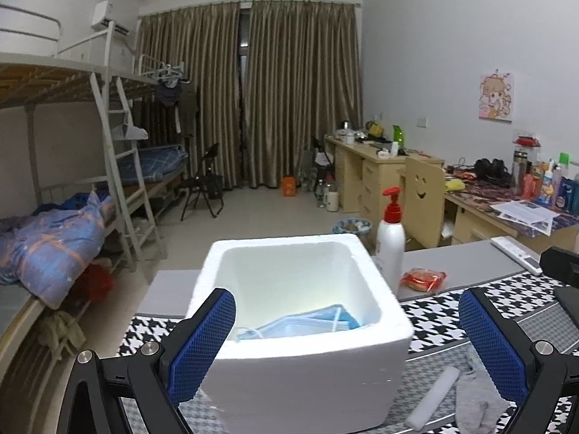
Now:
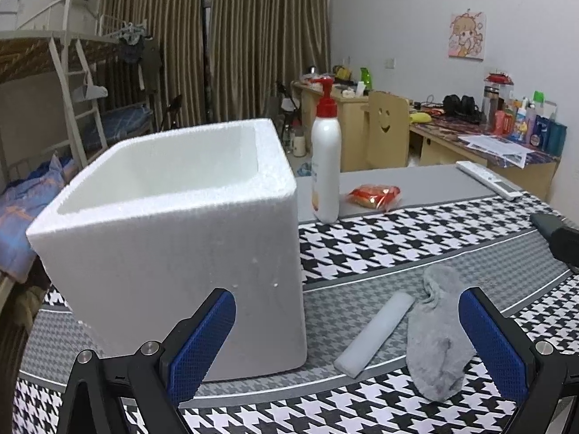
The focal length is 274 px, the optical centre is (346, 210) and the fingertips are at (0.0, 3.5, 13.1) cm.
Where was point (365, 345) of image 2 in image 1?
[426, 407]
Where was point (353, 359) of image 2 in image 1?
[418, 418]
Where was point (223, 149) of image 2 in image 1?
[319, 261]
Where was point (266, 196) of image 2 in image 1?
[399, 336]
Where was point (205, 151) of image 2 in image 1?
[300, 258]
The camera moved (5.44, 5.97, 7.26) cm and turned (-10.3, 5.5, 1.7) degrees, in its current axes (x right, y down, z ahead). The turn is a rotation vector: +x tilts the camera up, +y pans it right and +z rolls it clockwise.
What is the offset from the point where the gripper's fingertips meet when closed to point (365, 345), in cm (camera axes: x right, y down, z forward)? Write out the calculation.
Match in image 1: (426, 407)
Lens distortion: too large to triangulate
Estimated depth: about 20.3 cm
Right of the camera: about 1.5 cm
Down from the camera: about 11.0 cm
From the fingertips = (right, down, depth) - fingertips = (1.5, 11.0, 20.3) - (0.0, 3.5, 13.1) = (1.5, 7.5, 7.2) cm
Between the fingers? no
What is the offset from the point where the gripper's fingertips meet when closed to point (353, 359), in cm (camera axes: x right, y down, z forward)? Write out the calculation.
Match in image 1: (418, 418)
Lens distortion: too large to triangulate
Estimated depth: about 19.1 cm
Right of the camera: about 0.5 cm
Down from the camera: about 11.7 cm
From the fingertips = (right, down, depth) - fingertips = (0.5, 11.7, 19.1) - (0.0, 3.5, 13.1) = (0.5, 8.2, 6.0) cm
Between the fingers? no
